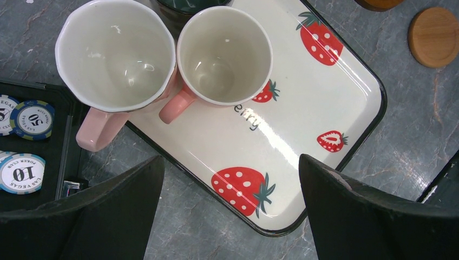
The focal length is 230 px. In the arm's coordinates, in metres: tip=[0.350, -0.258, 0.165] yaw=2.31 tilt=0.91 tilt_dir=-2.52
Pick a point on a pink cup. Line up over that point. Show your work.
Pink cup: at (115, 44)
Spot straight below the gripper: (213, 147)
Offset right in the picture ≈ -0.093 m
Offset up in the picture ≈ 0.098 m
Picture right, in the arm's axes = (cos(yaw), sin(yaw)) = (cos(2.31), sin(2.31)) = (-0.674, 0.739)
Picture up, in the arm's axes = (-sin(yaw), cos(yaw)) = (-0.739, -0.674)
Move = offset right × picture right + offset up × picture up = -0.093 × (-0.674, 0.739) + 0.098 × (-0.739, -0.674) = (-0.010, -0.135) m
New position = tip + move = (0.350, -0.258) + (-0.010, -0.135) = (0.340, -0.393) m
Distance to move = √((-0.010)² + (-0.135)²) = 0.135 m
Lined up already (within 0.02 m)? 0.135 ≥ 0.02, so no
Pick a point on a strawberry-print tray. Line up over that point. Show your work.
Strawberry-print tray: at (236, 145)
Spot straight below the gripper: (213, 147)
Offset right in the picture ≈ 0.030 m
Offset up in the picture ≈ 0.001 m
Picture right, in the arm's axes = (cos(yaw), sin(yaw)) = (cos(2.31), sin(2.31)) = (-0.674, 0.739)
Picture up, in the arm's axes = (-sin(yaw), cos(yaw)) = (-0.739, -0.674)
Move = offset right × picture right + offset up × picture up = 0.030 × (-0.674, 0.739) + 0.001 × (-0.739, -0.674) = (-0.021, 0.021) m
New position = tip + move = (0.350, -0.258) + (-0.021, 0.021) = (0.329, -0.237) m
Distance to move = √((-0.021)² + 0.021²) = 0.030 m
Lined up already (within 0.02 m)? 0.030 ≥ 0.02, so no
